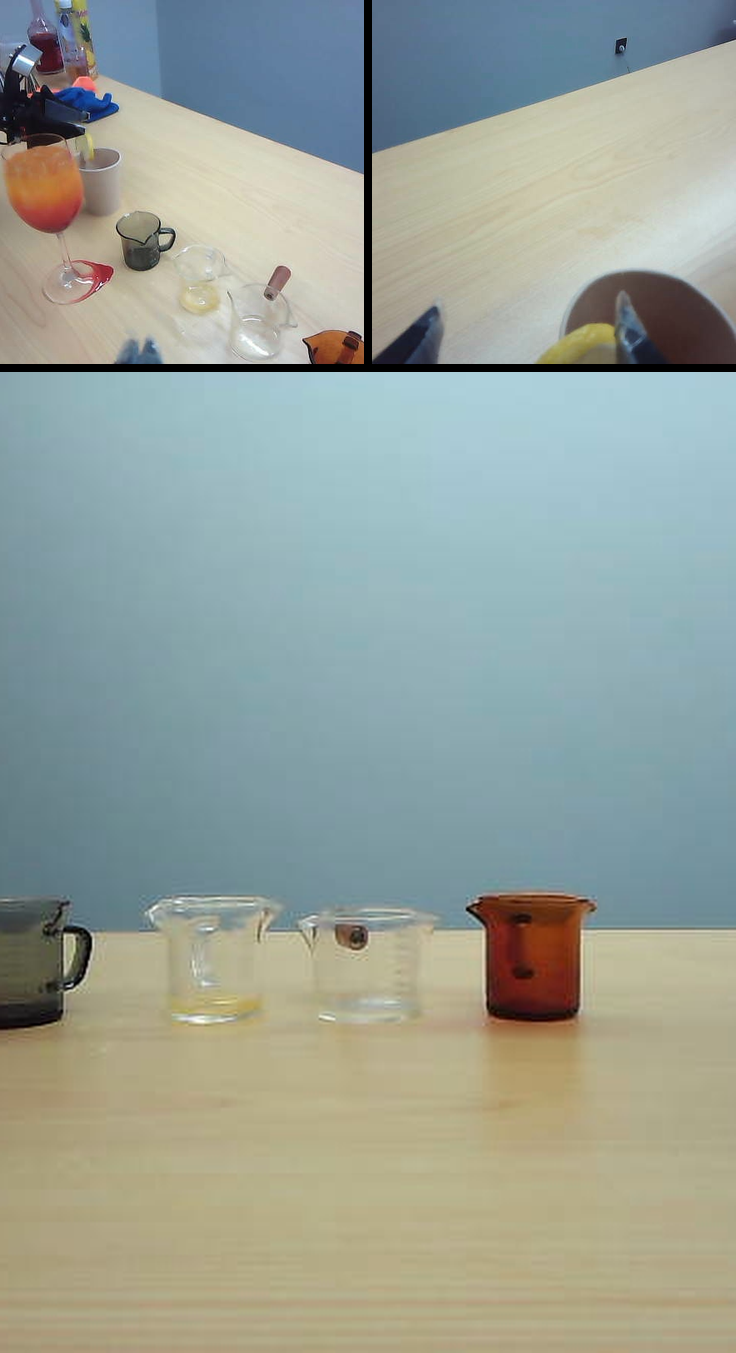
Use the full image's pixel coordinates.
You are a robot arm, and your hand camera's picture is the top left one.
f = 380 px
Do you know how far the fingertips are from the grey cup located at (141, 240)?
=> around 40.0 centimetres
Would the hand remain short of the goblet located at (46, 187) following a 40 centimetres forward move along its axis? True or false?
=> false
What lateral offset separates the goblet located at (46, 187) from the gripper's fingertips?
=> left by 12.8 centimetres
